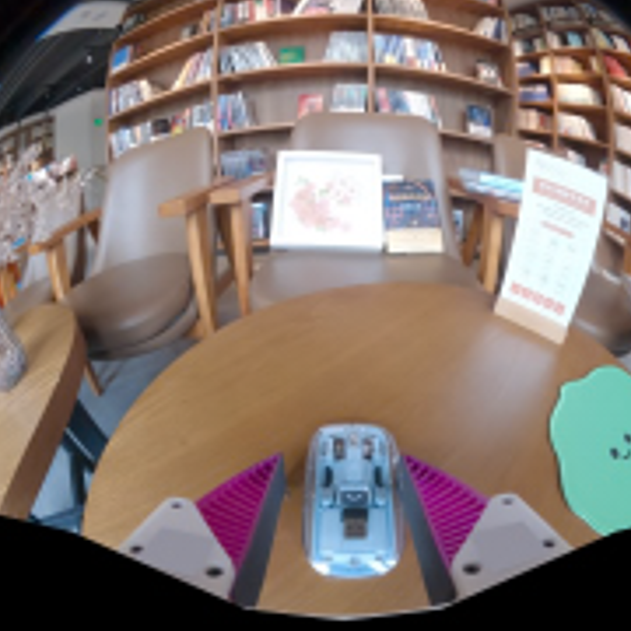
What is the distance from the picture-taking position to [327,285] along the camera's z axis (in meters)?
0.622

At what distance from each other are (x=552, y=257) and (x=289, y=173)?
70.4cm

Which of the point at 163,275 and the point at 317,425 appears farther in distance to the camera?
the point at 163,275

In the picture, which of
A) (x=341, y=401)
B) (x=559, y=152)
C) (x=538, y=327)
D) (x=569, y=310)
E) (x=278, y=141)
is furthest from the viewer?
(x=559, y=152)

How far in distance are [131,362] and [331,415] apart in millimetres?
1199

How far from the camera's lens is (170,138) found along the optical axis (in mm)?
827

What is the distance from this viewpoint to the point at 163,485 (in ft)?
0.586

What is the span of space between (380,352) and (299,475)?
0.491ft

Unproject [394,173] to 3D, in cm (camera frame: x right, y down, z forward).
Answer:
(22.1, -42.3, 81.4)

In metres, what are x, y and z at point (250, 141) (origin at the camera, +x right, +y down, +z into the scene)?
(-0.446, -1.143, 1.750)

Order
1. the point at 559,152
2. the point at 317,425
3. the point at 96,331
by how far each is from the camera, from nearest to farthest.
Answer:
the point at 317,425 < the point at 96,331 < the point at 559,152

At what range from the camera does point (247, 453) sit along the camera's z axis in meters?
0.205

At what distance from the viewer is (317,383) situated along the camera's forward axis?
0.867 feet

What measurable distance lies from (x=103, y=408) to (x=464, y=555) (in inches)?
48.69

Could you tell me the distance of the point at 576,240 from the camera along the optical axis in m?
0.242

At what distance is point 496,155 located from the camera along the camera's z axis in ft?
2.474

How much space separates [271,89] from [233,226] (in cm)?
152.2

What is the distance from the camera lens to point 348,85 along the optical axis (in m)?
1.335

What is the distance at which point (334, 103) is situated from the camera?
139.6cm

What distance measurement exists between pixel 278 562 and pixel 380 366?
0.633 feet

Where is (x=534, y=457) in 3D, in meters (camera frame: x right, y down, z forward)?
(0.172, 0.109, 0.176)

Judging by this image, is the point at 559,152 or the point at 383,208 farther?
the point at 559,152

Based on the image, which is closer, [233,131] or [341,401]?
[341,401]
